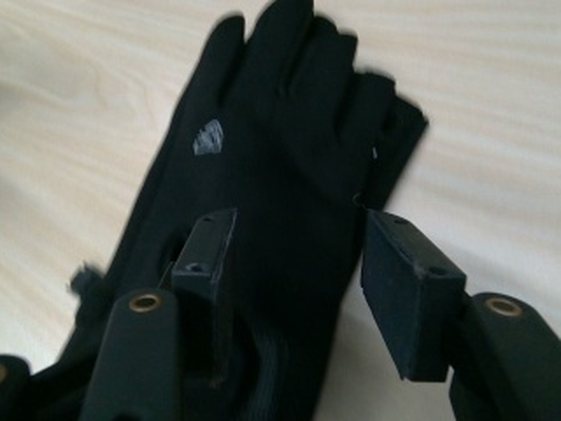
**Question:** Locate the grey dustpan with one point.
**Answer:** Not in view

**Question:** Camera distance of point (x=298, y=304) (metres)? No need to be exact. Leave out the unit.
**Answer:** 0.12

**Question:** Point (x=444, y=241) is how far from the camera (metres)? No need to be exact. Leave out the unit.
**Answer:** 0.15

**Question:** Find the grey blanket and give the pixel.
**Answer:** No grey blanket in this image

